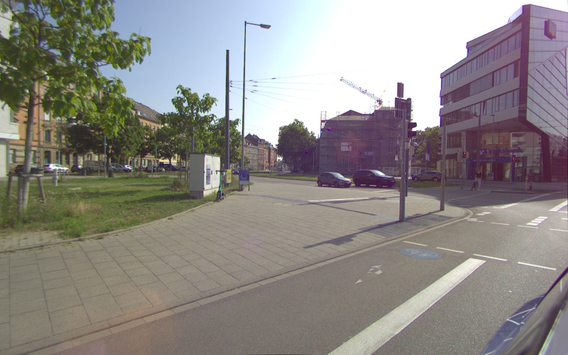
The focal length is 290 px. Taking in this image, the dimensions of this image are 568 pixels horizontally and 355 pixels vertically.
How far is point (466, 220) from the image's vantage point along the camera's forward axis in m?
9.87

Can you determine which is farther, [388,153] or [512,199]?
[388,153]

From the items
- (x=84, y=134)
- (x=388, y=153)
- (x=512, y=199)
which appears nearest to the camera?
(x=512, y=199)

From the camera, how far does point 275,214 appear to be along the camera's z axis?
9.11m

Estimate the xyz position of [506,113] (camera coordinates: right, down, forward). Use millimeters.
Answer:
(31073, -8028, 40380)

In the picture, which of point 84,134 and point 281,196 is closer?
point 281,196

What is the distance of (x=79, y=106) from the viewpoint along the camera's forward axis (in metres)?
6.80

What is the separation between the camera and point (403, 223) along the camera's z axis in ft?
28.3

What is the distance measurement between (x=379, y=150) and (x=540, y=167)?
95.2ft

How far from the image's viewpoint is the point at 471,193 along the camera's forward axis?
20.3 metres

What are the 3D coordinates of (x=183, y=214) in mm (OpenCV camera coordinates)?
(-2737, 1097, 8313)

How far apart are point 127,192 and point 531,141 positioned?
2246 inches

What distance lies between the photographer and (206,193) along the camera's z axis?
12.5 metres

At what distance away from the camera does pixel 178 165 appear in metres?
16.7

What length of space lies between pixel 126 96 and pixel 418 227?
27.2ft

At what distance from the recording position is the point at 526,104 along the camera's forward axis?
1437 inches

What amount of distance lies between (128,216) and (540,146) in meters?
56.7

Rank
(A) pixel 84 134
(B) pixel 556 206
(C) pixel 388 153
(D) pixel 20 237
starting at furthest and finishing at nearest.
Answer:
(C) pixel 388 153 > (A) pixel 84 134 > (B) pixel 556 206 > (D) pixel 20 237

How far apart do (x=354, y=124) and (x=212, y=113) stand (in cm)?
5778

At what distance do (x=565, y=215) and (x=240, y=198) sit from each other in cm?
1242

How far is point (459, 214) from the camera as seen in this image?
1100 centimetres

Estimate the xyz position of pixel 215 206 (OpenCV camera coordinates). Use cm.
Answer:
(-223, 108, 1014)

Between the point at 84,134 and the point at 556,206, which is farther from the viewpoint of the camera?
the point at 84,134
